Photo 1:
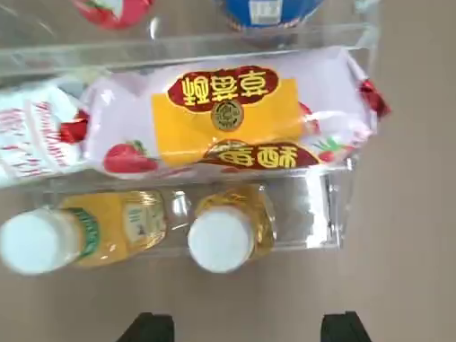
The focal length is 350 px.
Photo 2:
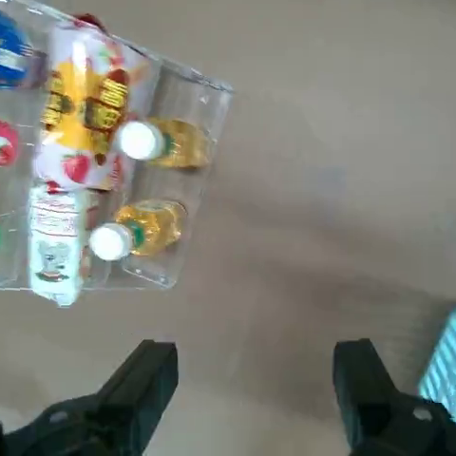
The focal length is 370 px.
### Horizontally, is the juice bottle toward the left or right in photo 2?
Left

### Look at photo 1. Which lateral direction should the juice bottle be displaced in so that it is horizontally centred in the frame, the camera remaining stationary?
Right

